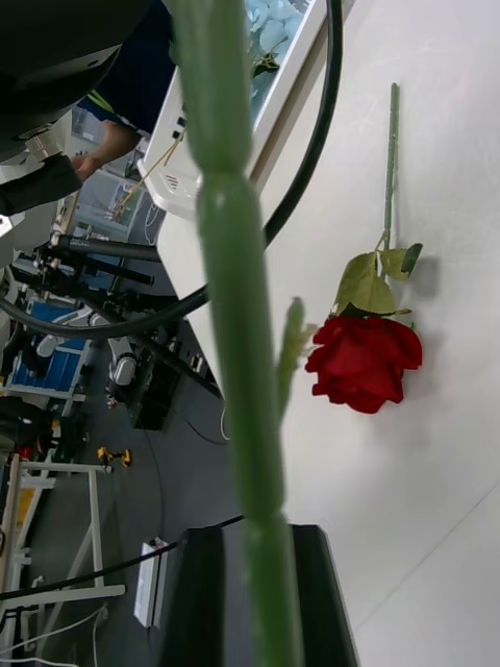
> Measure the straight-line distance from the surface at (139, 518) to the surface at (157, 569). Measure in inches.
Estimated: 21.0 in.
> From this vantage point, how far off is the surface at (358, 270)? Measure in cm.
Close to 33.1 cm.
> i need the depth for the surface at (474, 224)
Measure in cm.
Approximately 29.1 cm.
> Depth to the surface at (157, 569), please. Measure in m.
2.134 m.
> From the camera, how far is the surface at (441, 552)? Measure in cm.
Looks like 26.1 cm.
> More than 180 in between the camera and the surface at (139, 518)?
no
